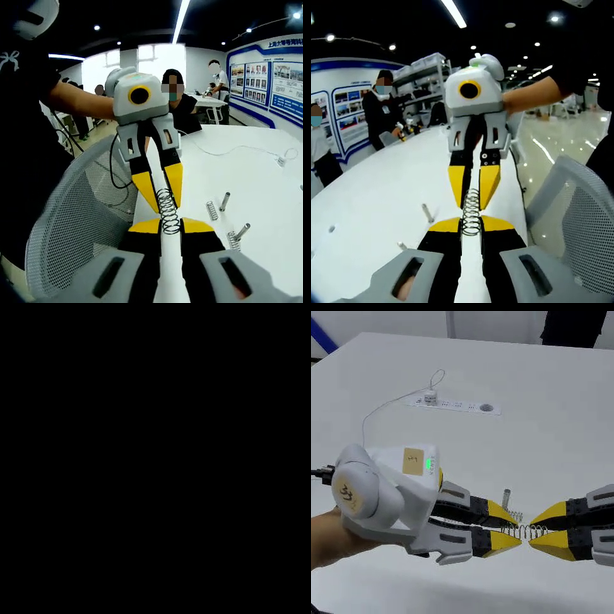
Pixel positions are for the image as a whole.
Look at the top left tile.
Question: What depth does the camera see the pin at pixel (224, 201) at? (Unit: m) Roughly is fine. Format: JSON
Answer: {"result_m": 0.25}

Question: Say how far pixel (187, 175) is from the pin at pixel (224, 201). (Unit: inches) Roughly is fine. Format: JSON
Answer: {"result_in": 6}

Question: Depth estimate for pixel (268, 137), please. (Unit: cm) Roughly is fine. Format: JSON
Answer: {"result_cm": 61}

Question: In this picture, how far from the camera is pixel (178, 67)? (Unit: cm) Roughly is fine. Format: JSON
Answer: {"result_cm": 386}

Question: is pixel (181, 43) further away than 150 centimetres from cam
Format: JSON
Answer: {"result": true}

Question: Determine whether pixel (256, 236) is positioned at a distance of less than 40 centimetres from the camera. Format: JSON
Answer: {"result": true}

